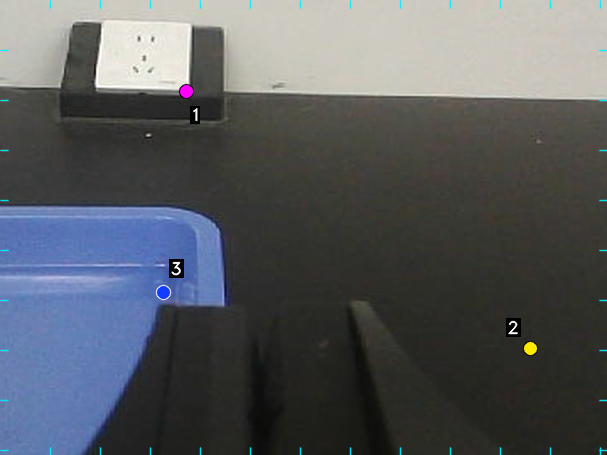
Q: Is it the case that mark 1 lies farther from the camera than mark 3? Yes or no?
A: Yes.
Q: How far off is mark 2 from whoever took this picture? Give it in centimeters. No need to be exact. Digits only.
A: 47
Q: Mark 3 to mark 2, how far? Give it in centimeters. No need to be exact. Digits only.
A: 21
